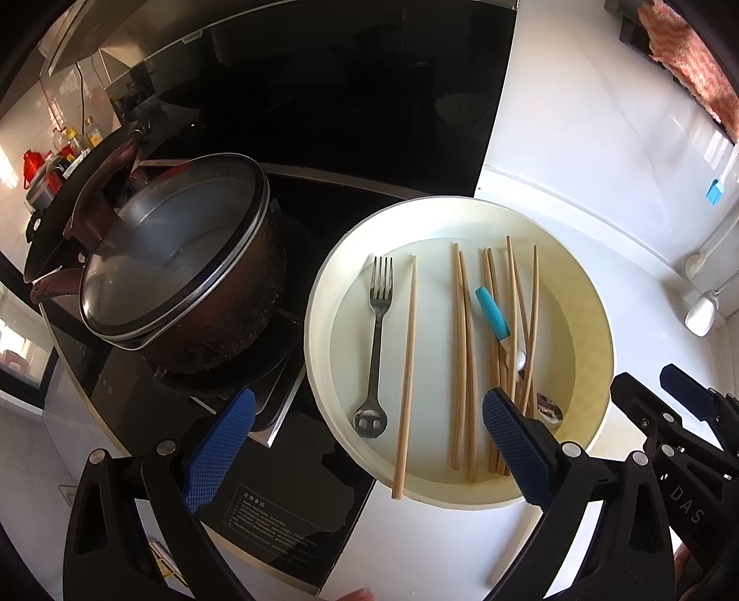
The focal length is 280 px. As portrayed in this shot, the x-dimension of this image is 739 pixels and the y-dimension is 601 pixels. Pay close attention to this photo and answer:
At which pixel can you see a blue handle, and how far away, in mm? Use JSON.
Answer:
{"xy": [492, 312], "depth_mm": 249}

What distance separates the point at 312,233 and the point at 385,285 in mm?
139

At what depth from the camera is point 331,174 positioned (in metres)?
0.412

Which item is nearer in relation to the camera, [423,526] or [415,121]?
[423,526]

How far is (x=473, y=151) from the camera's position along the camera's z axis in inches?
11.38

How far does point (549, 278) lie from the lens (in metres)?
0.278

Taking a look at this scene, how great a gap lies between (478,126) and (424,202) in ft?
0.393

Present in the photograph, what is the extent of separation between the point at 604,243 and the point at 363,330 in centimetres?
43.8

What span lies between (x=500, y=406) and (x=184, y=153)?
0.767m

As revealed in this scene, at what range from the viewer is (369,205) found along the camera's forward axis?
38.0 cm

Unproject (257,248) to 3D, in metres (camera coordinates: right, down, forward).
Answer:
(-0.078, -0.042, 0.181)

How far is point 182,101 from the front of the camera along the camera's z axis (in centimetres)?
38.5

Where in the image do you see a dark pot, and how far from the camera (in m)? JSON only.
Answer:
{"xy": [208, 315], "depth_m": 0.161}

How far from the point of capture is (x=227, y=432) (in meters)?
0.079

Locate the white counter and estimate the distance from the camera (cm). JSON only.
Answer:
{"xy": [601, 231], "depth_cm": 34.2}

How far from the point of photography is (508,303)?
277 mm

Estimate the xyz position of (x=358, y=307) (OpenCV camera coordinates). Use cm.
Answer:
(-1.2, -0.2, 28.0)

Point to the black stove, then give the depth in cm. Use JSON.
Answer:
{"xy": [296, 486], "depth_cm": 22.4}

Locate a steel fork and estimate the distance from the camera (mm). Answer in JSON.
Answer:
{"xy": [376, 337], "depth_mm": 263}

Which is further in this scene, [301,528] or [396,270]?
[396,270]

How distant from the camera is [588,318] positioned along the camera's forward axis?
230 mm

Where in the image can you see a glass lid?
(171,250)

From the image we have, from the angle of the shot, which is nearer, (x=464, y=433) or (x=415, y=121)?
(x=464, y=433)
